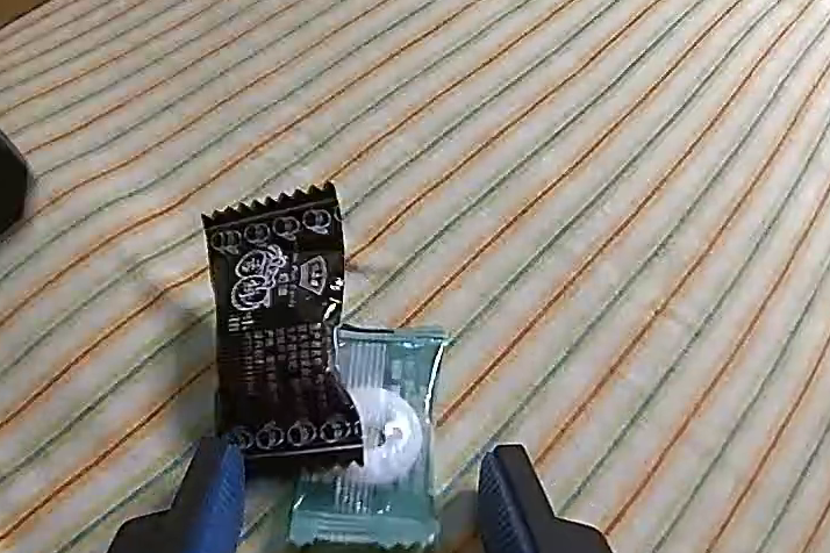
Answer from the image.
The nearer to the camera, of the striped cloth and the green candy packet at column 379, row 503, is the green candy packet.
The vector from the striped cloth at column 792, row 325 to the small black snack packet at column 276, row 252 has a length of 0.116 meters.
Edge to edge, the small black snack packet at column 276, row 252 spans 0.021 meters.
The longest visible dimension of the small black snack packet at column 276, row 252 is 0.050 meters.
